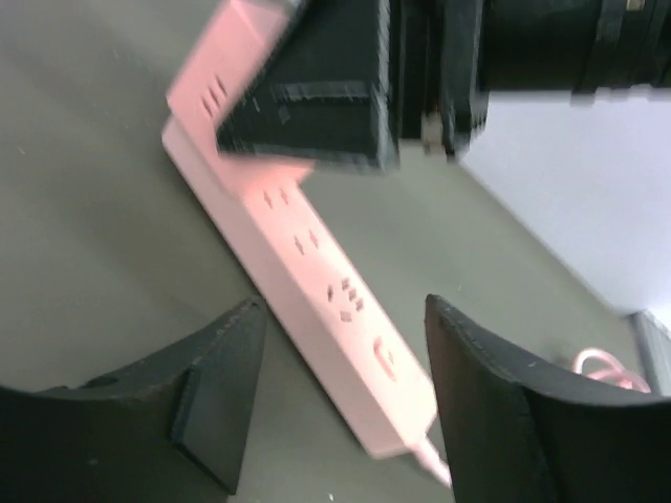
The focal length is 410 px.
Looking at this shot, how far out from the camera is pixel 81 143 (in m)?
0.19

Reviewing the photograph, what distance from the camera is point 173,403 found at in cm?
7.3

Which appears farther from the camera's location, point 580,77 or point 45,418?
point 580,77

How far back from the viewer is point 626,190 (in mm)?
449

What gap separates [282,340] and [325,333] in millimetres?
29

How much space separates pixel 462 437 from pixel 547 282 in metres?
0.37

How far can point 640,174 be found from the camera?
1.426 ft

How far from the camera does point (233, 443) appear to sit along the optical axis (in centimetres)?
10.9

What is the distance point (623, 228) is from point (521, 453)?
1.694 ft

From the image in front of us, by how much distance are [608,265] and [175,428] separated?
1.902 ft

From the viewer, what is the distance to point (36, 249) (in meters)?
0.16

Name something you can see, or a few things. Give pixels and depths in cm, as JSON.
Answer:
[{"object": "power strip", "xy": [316, 267], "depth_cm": 19.3}]

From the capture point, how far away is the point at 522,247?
0.43 metres

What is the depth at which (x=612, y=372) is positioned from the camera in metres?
0.39

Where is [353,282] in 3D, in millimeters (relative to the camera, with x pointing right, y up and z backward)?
(6, -15, -200)

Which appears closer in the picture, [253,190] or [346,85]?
[346,85]

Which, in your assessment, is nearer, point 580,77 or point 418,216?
point 580,77

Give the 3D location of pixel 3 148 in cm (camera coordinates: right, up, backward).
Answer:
(-14.1, 4.4, -17.0)
